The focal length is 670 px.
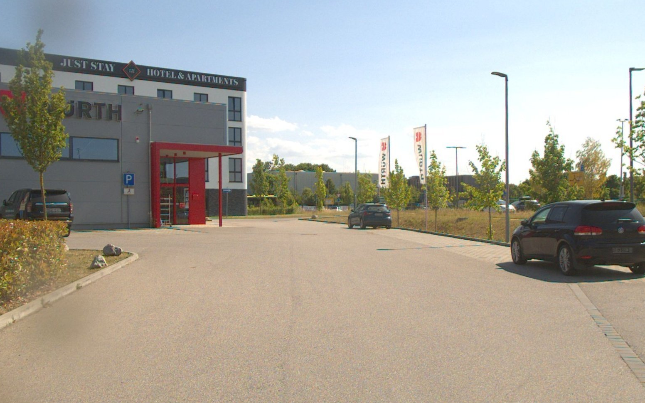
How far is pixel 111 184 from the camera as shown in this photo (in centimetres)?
3448

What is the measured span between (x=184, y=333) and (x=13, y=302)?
3127mm

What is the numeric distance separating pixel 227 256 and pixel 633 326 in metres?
12.1

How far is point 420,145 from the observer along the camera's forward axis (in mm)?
48596

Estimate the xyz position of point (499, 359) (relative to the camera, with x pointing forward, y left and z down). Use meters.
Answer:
(6.56, -1.71, 1.46)

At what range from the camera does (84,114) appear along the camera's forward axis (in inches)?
1323

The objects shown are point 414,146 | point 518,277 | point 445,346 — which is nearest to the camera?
point 445,346

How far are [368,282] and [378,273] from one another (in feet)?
4.90

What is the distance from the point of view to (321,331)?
7.87 m

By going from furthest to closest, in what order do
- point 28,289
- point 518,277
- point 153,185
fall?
point 153,185 → point 518,277 → point 28,289

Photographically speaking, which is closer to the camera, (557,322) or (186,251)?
(557,322)

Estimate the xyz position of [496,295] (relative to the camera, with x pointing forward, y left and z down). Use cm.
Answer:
(1102, -283, 146)

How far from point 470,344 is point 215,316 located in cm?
339

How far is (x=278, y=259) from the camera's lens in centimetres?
1750

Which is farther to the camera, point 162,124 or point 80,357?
point 162,124

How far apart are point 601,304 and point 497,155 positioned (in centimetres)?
2828

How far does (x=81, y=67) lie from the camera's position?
6277cm

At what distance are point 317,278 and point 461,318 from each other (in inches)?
187

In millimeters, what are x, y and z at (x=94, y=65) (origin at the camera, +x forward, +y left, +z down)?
(63373, 21735, -12330)

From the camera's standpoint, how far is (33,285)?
10.1 meters

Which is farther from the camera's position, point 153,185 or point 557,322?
point 153,185

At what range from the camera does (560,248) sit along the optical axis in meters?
14.3

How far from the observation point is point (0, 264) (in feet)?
28.2
